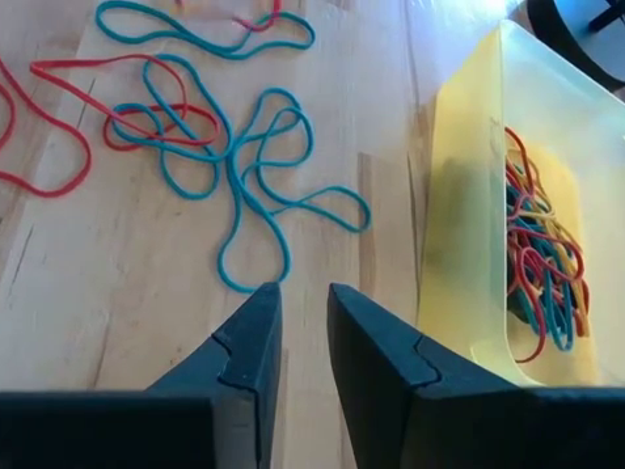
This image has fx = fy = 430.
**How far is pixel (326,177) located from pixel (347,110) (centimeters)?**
Roughly 6.1 centimeters

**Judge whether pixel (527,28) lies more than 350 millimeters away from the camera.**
Yes

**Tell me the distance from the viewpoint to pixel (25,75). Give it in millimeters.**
Roughly 195 millimeters

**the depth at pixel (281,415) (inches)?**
Roughly 8.1 inches

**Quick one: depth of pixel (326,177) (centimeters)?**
Roughly 26.9 centimeters

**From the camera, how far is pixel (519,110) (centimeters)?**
Roughly 38.2 centimeters

